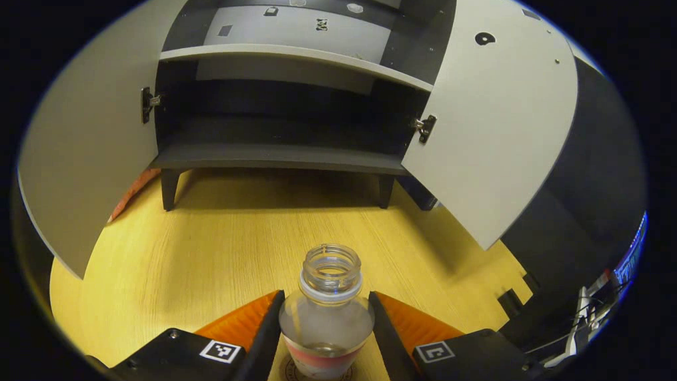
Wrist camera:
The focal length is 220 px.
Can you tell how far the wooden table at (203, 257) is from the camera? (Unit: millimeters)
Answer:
I'd estimate 254 mm.
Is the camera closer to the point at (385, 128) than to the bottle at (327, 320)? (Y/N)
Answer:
N
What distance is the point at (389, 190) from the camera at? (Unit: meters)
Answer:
It's about 0.454 m away.
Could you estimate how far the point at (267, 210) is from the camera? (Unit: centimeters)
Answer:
It's about 37.7 cm away.
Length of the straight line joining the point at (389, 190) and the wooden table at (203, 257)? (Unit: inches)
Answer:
~15.2 in
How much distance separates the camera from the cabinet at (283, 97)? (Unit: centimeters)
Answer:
Roughly 51.1 cm from the viewpoint.
